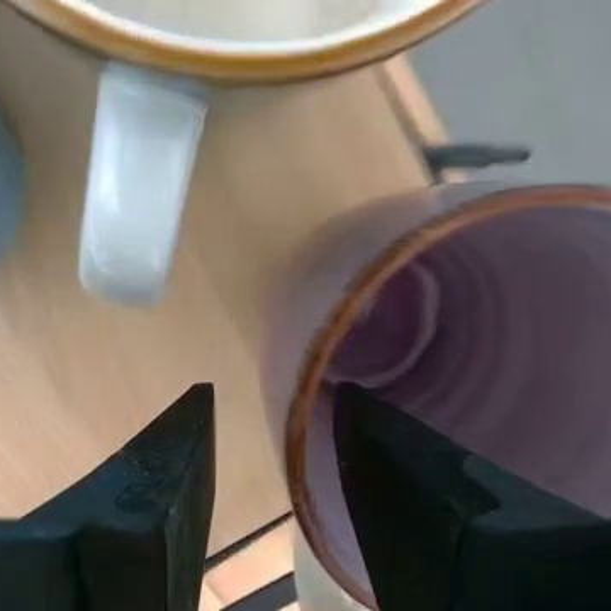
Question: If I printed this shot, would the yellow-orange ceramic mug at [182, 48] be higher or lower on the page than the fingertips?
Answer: higher

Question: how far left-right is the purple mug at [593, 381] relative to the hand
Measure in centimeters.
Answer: right 7.9

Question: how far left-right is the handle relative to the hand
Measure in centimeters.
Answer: left 2.1

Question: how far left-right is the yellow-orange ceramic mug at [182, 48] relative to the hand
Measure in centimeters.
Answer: left 1.5

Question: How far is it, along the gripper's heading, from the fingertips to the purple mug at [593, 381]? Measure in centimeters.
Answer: 2.2

